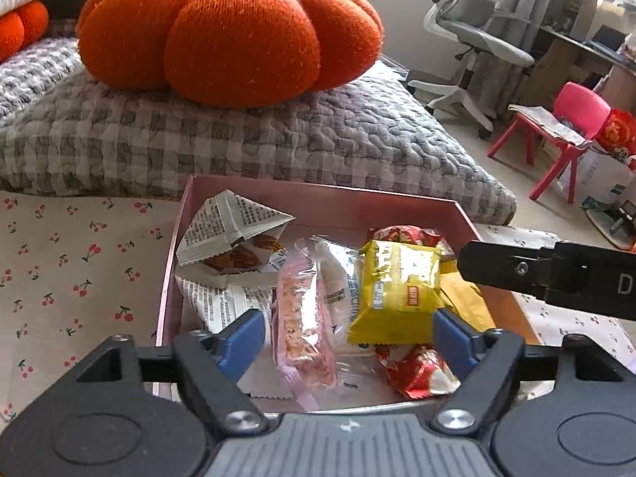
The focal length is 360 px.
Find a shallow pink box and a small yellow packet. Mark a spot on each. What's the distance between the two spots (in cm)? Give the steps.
Shallow pink box: at (341, 214), depth ≈ 32.8 cm
Small yellow packet: at (400, 276), depth ≈ 24.0 cm
Difference in the image plane ≈ 6.1 cm
Depth difference = 32.8 - 24.0 = 8.8 cm
Distance = √(difference in the image plane² + depth difference²) = √(6.1² + 8.8²) = 10.7 cm
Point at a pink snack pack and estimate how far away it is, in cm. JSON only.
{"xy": [301, 324], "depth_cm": 19.1}
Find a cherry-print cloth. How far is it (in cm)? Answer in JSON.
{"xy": [58, 276], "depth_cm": 21.2}
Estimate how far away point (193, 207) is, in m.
0.28
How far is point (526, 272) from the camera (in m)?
0.12
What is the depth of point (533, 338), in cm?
23.7
